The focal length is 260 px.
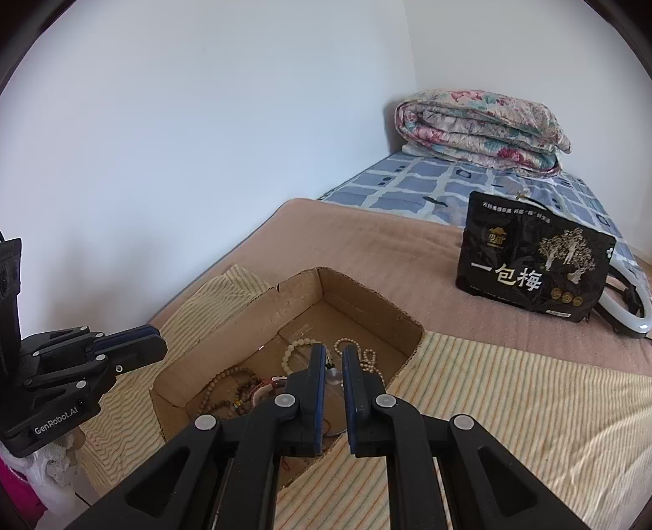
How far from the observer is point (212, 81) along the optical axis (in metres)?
0.363

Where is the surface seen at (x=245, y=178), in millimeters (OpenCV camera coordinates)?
(-173, -188, 512)

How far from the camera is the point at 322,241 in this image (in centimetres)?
48.9

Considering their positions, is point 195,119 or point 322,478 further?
point 195,119

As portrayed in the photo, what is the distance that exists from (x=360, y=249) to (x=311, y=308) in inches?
6.36

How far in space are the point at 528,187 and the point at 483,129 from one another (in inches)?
11.22

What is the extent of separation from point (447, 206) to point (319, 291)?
41.7cm

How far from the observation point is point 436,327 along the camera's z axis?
0.297 meters

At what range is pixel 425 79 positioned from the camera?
1082mm

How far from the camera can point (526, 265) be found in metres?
0.263

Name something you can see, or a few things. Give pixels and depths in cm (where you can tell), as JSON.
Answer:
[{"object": "open cardboard box", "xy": [286, 303], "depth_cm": 31.6}, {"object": "similar small earring", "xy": [332, 374], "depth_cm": 25.0}, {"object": "black snack bag", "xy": [535, 267], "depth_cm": 25.6}, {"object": "white ring light", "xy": [626, 311]}]

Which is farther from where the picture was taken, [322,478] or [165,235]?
[165,235]

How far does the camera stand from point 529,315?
0.910ft

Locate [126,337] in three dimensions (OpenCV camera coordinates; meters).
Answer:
(-0.133, 0.045, 0.126)

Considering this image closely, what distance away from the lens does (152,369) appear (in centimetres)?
29.6

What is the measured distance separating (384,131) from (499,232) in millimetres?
869

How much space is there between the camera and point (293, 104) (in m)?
0.548

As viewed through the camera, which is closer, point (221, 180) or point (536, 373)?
point (536, 373)
